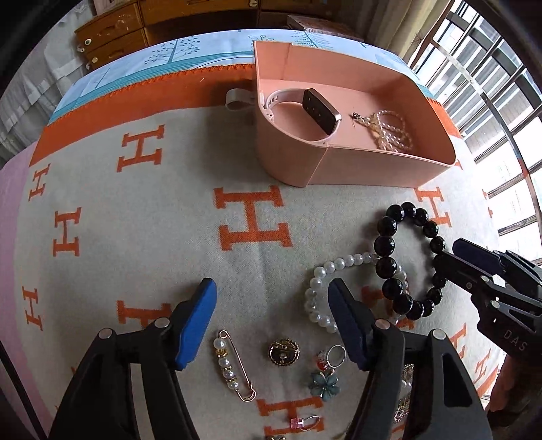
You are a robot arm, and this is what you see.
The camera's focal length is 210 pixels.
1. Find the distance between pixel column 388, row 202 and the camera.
It's about 6.0 in away.
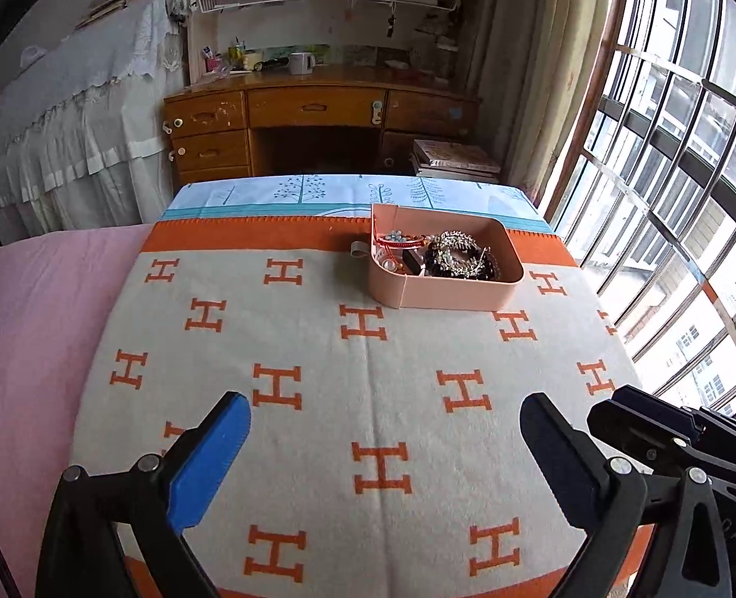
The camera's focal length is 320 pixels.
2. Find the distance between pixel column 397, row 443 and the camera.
It's about 9.9 in away.
